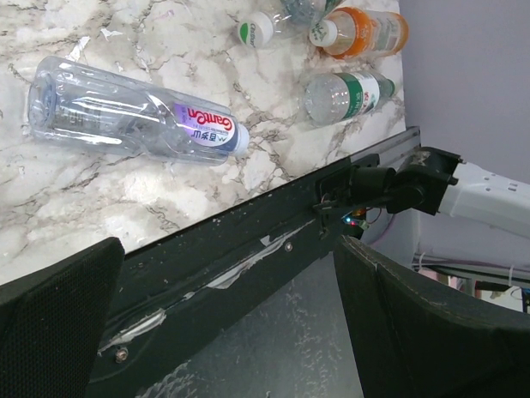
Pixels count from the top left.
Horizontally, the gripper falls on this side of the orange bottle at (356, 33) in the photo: left
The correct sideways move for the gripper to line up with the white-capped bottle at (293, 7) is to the right.
